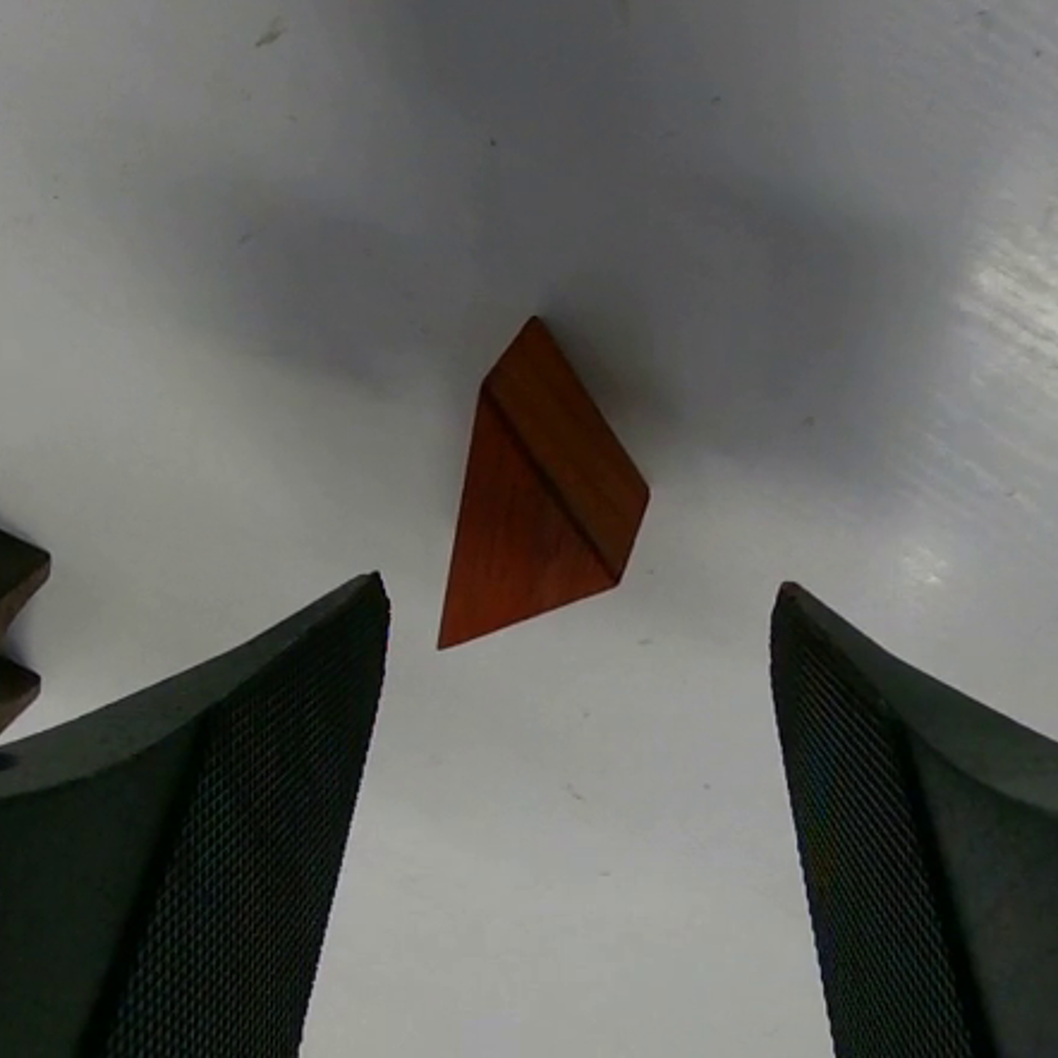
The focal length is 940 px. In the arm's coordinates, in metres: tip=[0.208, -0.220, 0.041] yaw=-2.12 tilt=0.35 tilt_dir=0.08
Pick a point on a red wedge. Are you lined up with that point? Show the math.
Red wedge: at (544, 491)
Where the gripper would land: (589, 563)
Offset right in the picture ≈ -0.008 m
Offset up in the picture ≈ 0.013 m
Picture right, in the arm's axes = (cos(yaw), sin(yaw)) = (cos(-2.12), sin(-2.12)) = (-0.522, -0.853)
Picture up, in the arm's axes = (-sin(yaw), cos(yaw)) = (0.853, -0.522)
Move = offset right * picture right + offset up * picture up = -0.008 * (-0.522, -0.853) + 0.013 * (0.853, -0.522) = (0.015, 0.000) m
Goal = tip + move = (0.208, -0.220) + (0.015, 0.000) = (0.223, -0.220) m
Distance to move = sqrt(0.015^2 + 0.000^2) = 0.015 m
Lined up (within 0.02 m)? 0.015 < 0.02, so yes
